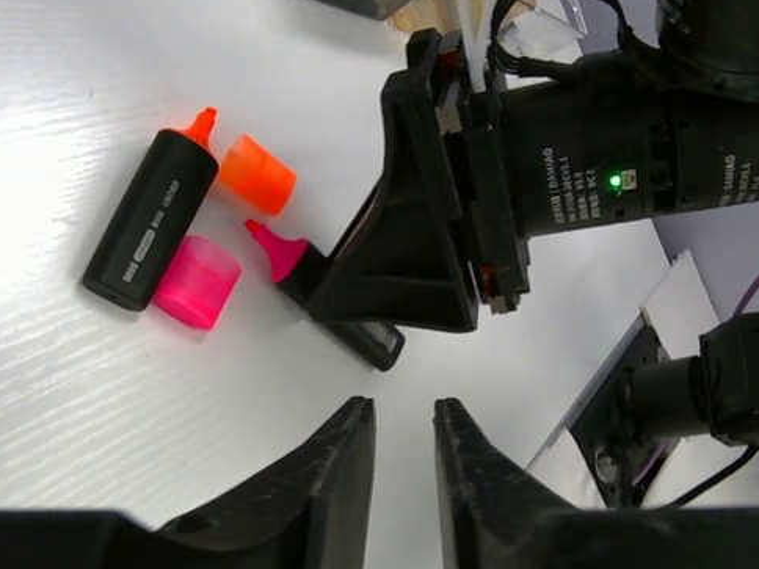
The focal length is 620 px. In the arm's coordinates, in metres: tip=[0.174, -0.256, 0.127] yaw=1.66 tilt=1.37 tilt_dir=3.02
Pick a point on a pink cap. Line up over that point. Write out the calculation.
Pink cap: at (199, 278)
Where the gripper would land: (179, 472)
Gap right in the picture ≈ -0.008 m (measured parallel to the ground, though from here the point appears right of the landing spot)
Gap up in the picture ≈ 0.074 m
Picture right, in the arm's axes = (cos(yaw), sin(yaw)) = (cos(1.66), sin(1.66)) = (-0.089, 0.996)
Picture up, in the arm's axes = (-sin(yaw), cos(yaw)) = (-0.996, -0.089)
Move = gap right × picture right + gap up × picture up = -0.008 × (-0.089, 0.996) + 0.074 × (-0.996, -0.089) = (-0.073, -0.015) m
New position = tip + move = (0.174, -0.256) + (-0.073, -0.015) = (0.101, -0.271) m
Length of the move = √((-0.073)² + (-0.015)²) = 0.075 m
Lined up before moving (within 0.02 m)? 0.075 ≥ 0.02, so no
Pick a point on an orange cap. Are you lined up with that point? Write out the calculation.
Orange cap: at (253, 174)
Where the gripper would land: (179, 472)
Gap right in the picture ≈ 0.008 m
Gap up in the picture ≈ 0.131 m
Picture right, in the arm's axes = (cos(yaw), sin(yaw)) = (cos(1.66), sin(1.66)) = (-0.089, 0.996)
Picture up, in the arm's axes = (-sin(yaw), cos(yaw)) = (-0.996, -0.089)
Move = gap right × picture right + gap up × picture up = 0.008 × (-0.089, 0.996) + 0.131 × (-0.996, -0.089) = (-0.131, -0.004) m
New position = tip + move = (0.174, -0.256) + (-0.131, -0.004) = (0.043, -0.260) m
Length of the move = √((-0.131)² + (-0.004)²) = 0.131 m
Lined up (within 0.02 m)? 0.131 ≥ 0.02, so no
